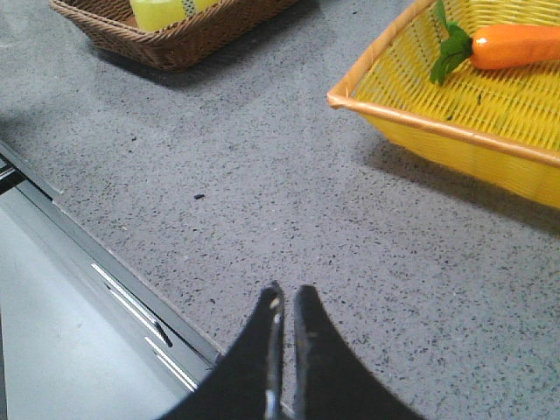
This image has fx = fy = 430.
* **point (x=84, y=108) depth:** 48.5 centimeters
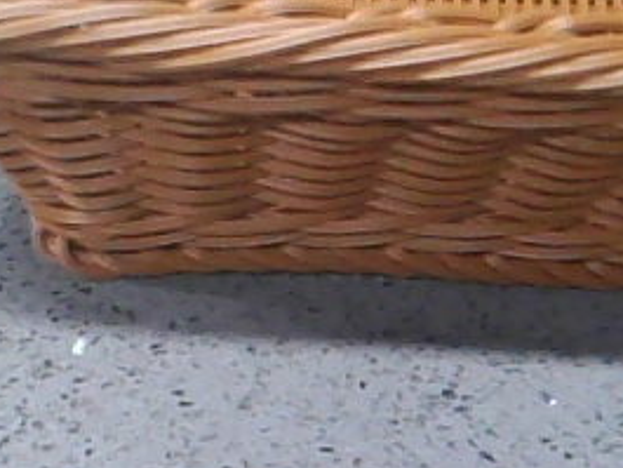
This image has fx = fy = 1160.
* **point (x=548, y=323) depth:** 23.5 centimeters
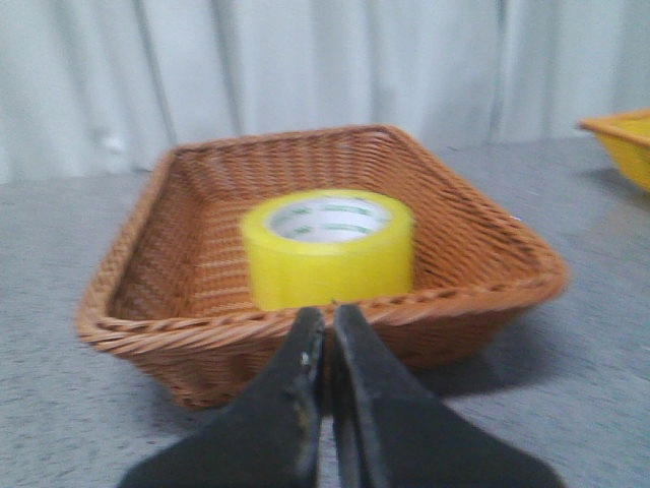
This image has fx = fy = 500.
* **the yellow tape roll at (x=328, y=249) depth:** 28.5 centimeters
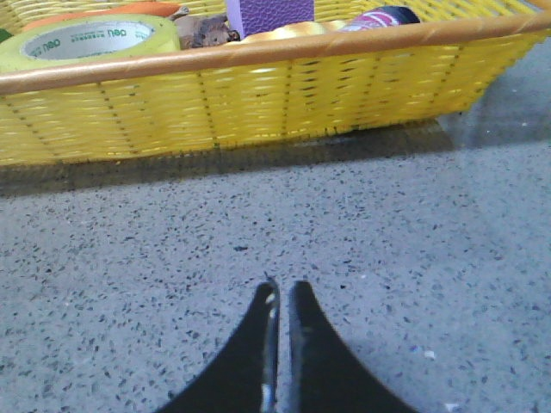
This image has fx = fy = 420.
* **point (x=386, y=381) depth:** 13.9 centimeters
